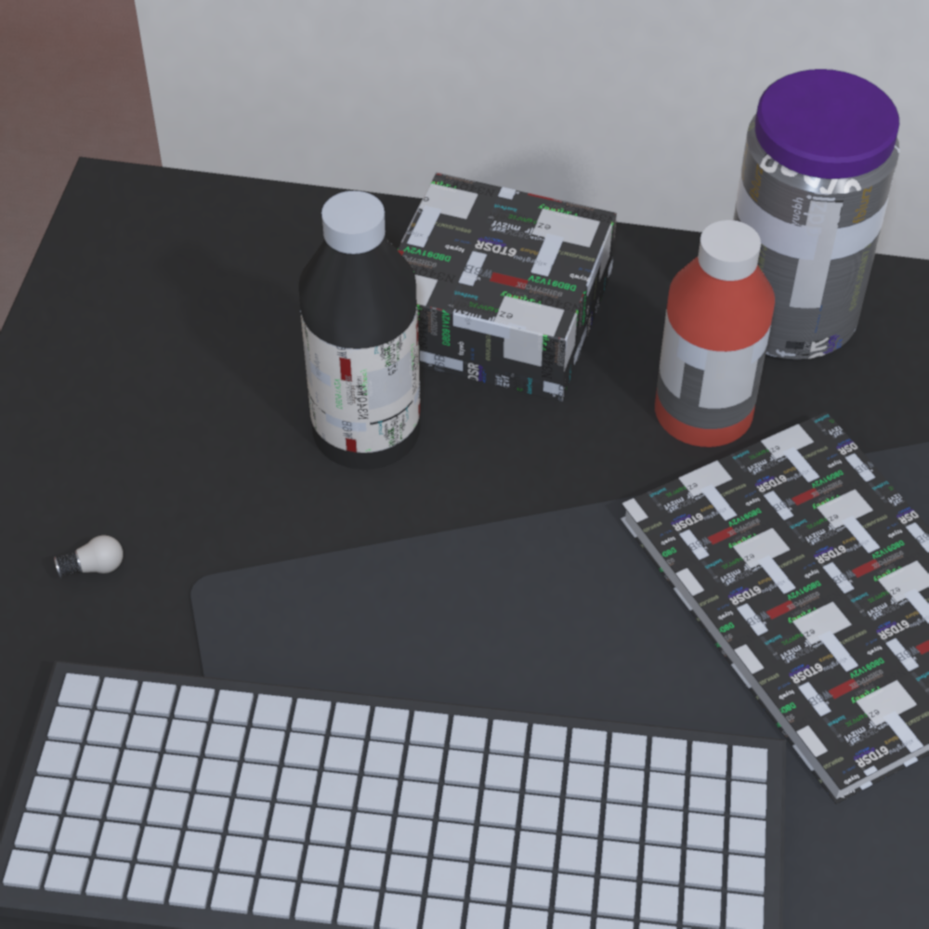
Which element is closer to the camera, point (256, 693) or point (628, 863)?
point (628, 863)

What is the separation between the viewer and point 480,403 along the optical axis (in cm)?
102.8

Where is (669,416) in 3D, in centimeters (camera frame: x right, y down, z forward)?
(11.2, -2.6, 100.6)

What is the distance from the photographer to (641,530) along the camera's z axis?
95.9 cm

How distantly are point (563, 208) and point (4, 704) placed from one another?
41.5 centimetres

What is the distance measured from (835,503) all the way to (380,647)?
25.0 centimetres

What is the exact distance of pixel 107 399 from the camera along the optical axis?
1030 millimetres

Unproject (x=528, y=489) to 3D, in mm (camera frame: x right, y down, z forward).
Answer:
(34, 13, 991)

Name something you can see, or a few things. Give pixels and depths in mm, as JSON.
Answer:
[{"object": "bottle", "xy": [714, 339], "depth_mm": 943}]

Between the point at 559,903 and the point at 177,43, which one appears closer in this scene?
the point at 559,903

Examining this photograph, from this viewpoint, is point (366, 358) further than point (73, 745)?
Yes

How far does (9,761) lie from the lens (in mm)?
886

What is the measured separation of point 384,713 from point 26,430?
11.05 inches

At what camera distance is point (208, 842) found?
0.84 meters

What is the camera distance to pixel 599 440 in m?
1.01

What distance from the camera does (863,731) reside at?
34.56 inches

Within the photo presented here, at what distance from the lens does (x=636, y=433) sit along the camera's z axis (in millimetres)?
1015

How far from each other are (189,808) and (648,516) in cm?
28.1
